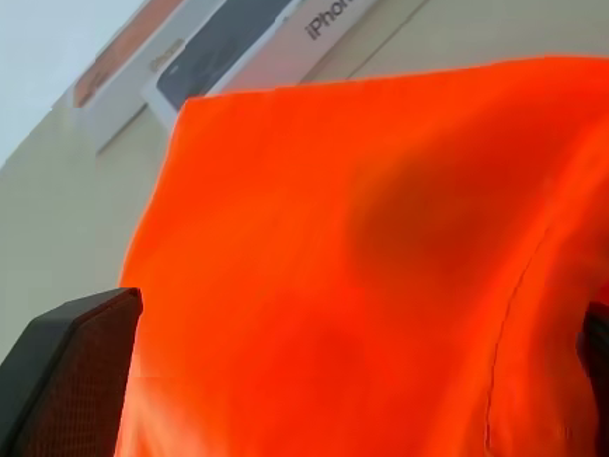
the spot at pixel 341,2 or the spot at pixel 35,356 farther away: The spot at pixel 341,2
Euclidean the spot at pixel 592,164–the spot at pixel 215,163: 0.128 metres
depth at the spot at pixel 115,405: 0.084 metres
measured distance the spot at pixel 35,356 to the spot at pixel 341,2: 0.218 metres
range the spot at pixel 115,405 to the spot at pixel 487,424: 0.057 metres
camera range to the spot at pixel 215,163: 0.198 metres
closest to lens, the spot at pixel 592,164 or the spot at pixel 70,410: The spot at pixel 70,410
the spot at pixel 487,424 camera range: 0.083 metres
